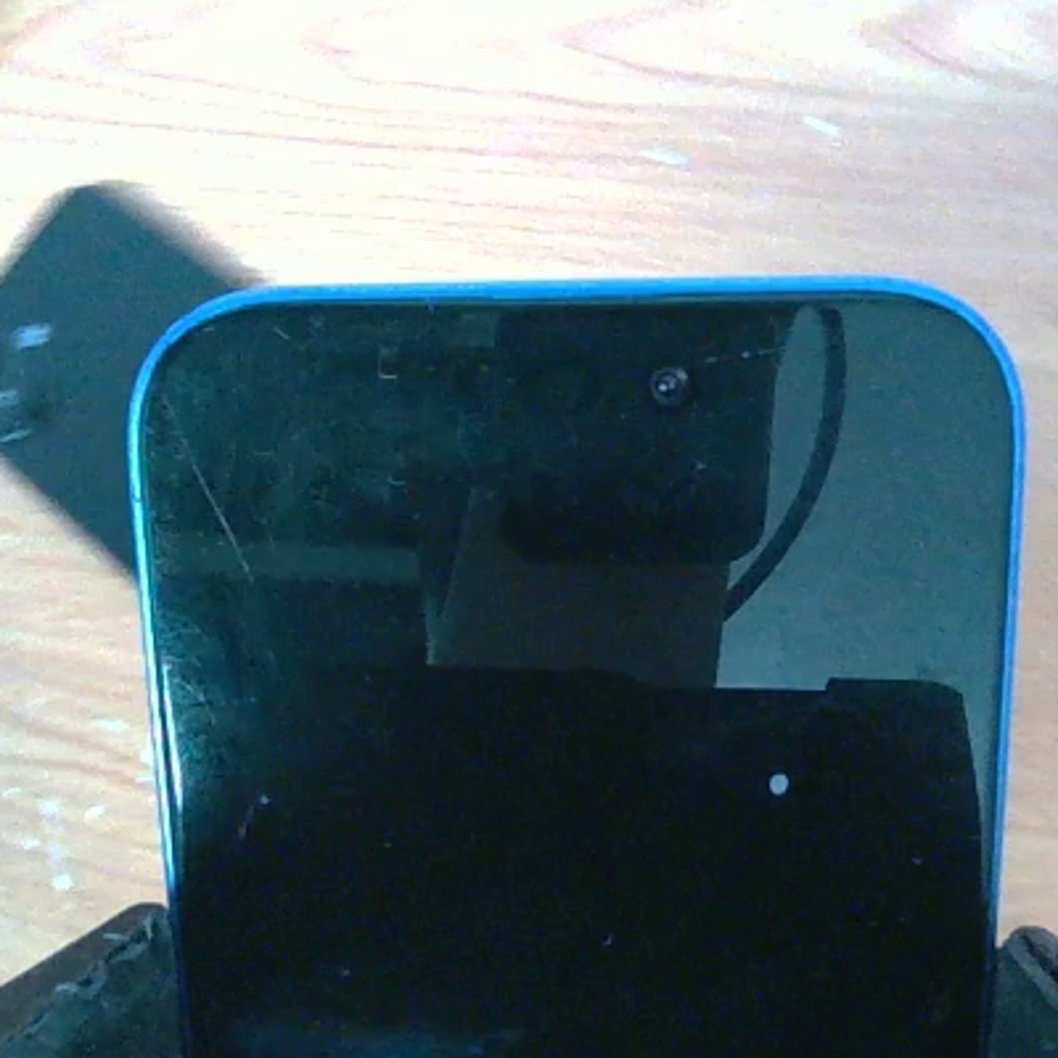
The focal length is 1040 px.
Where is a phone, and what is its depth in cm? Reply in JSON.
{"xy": [583, 609], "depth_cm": 8.5}
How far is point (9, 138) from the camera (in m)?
0.284
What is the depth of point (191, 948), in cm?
8.9
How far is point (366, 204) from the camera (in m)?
0.254
